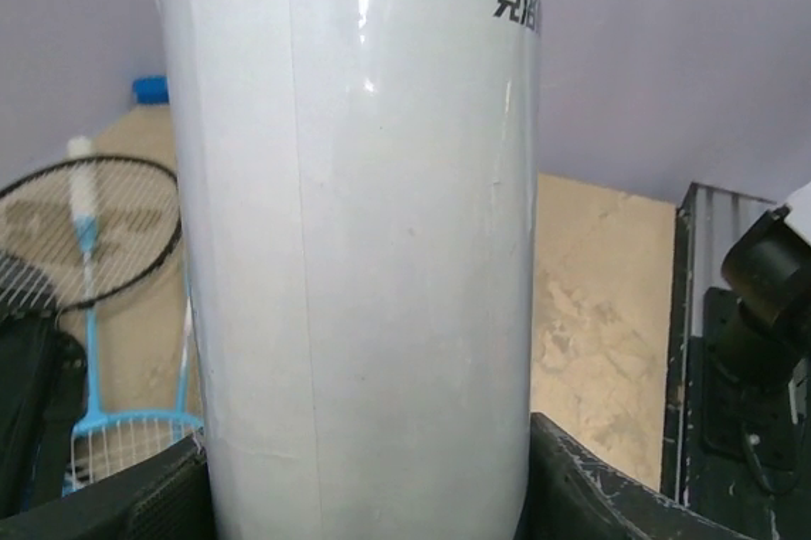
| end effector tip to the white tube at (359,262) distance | 2.9 in. |
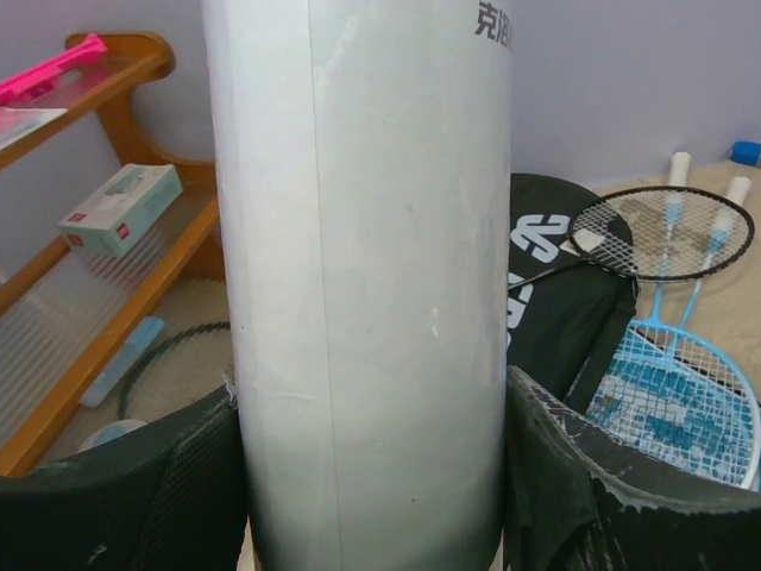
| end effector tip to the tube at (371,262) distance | 2.8 in. |
